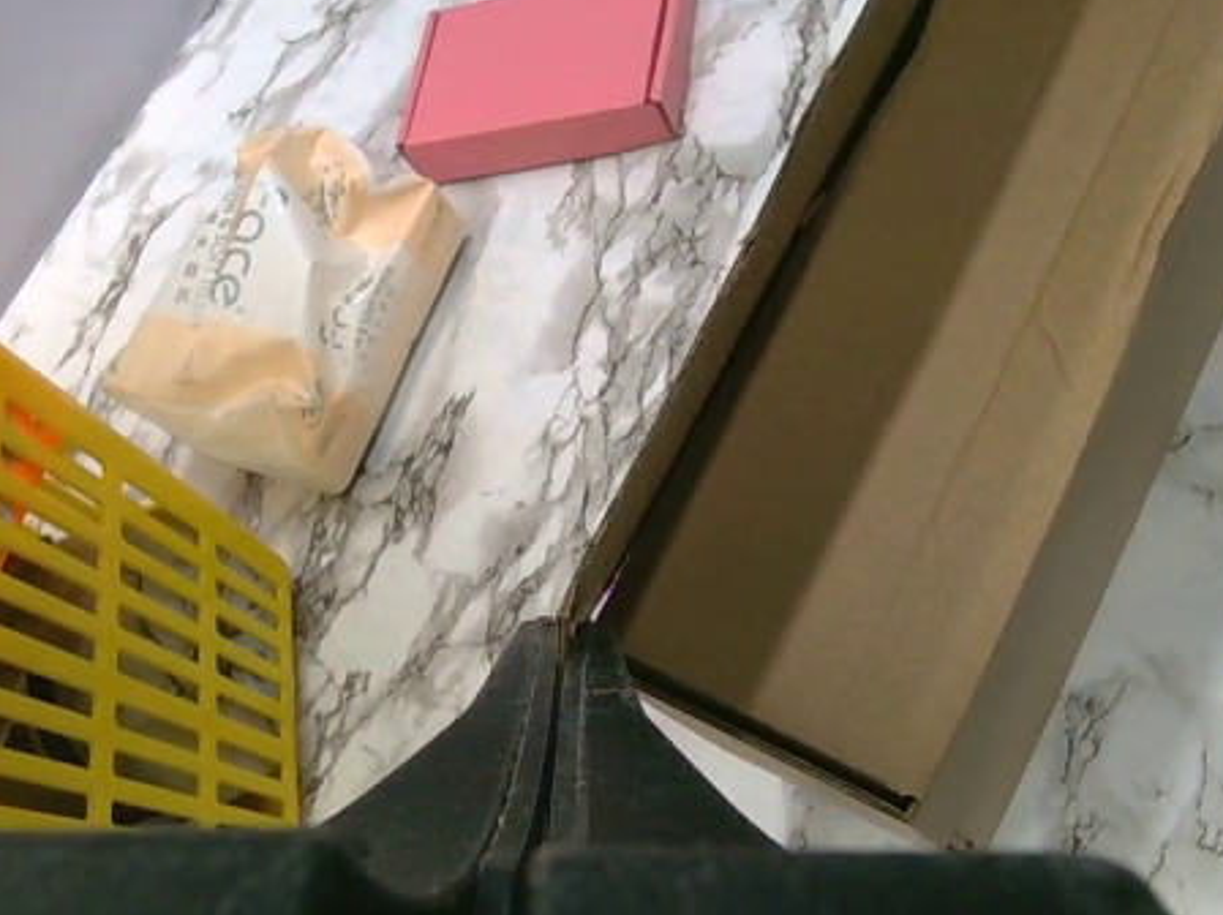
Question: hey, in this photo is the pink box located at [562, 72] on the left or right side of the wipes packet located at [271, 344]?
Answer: right

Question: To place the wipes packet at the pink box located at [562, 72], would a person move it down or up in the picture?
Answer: up

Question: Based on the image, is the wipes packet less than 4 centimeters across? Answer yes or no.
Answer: no

